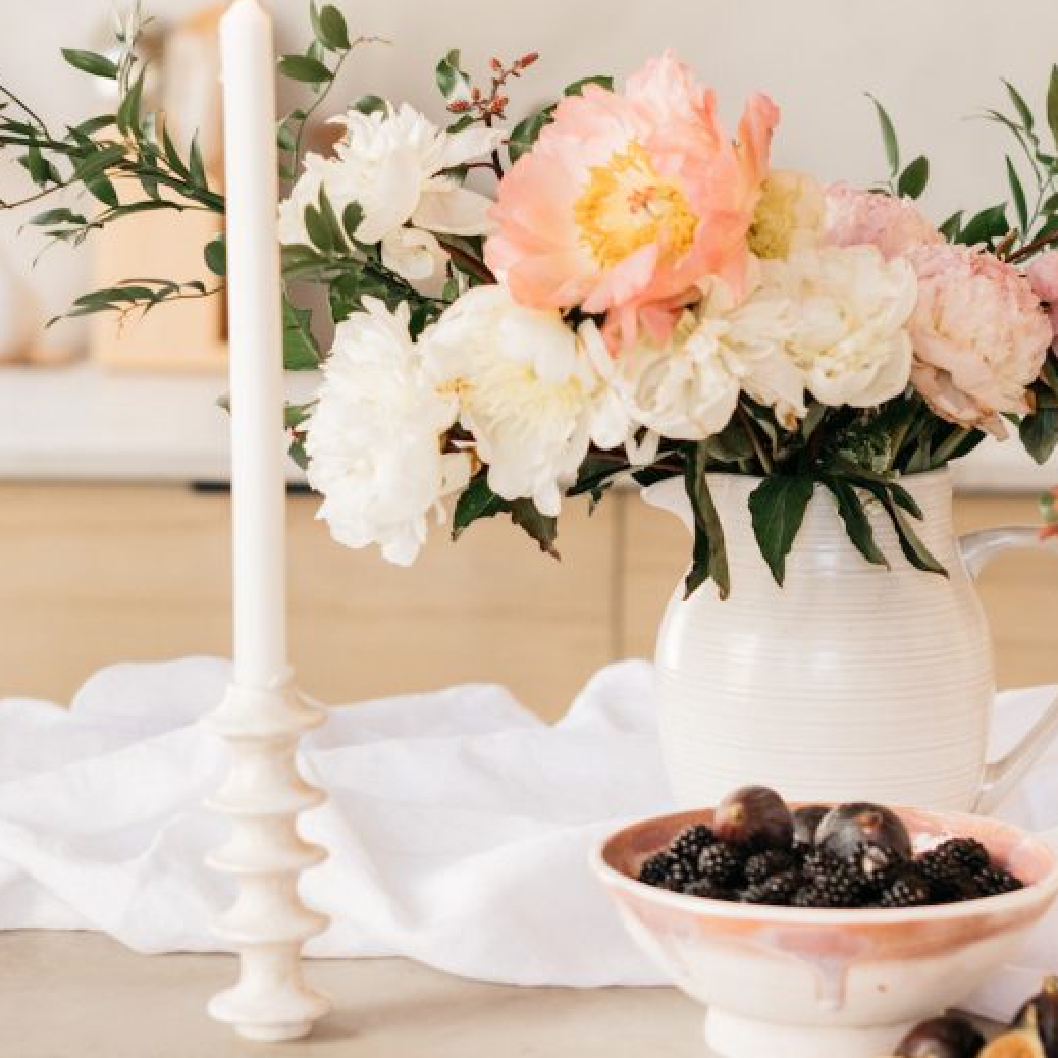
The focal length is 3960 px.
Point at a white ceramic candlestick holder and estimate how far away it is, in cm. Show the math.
Location: (266, 859)
Opposite edges: (263, 692), (272, 1038)
Size in pixels = √((272 - 263)² + (1038 - 692)²) = 346 px
Real size ≈ 12.5 cm
Distance = focal length · real size / size in pixels = 3960 · 12.5 / 346 = 143.1 cm
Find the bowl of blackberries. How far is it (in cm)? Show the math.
Location: (826, 918)
Opposite edges: (624, 922), (1056, 897)
Size in pixels = √((1056 - 624)² + (922 - 897)²) = 433 px
Real size ≈ 15.1 cm
Distance = focal length · real size / size in pixels = 3960 · 15.1 / 433 = 138.1 cm
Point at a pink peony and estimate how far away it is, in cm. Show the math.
Location: (632, 202)
Opposite edges: (510, 290), (771, 100)
Size in pixels = √((771 - 510)² + (290 - 100)²) = 323 px
Real size ≈ 11.6 cm
Distance = focal length · real size / size in pixels = 3960 · 11.6 / 323 = 142.2 cm
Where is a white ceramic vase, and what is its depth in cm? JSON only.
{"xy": [844, 667], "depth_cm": 152.2}
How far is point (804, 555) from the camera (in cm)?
153.0
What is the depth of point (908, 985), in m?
1.371
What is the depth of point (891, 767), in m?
1.527
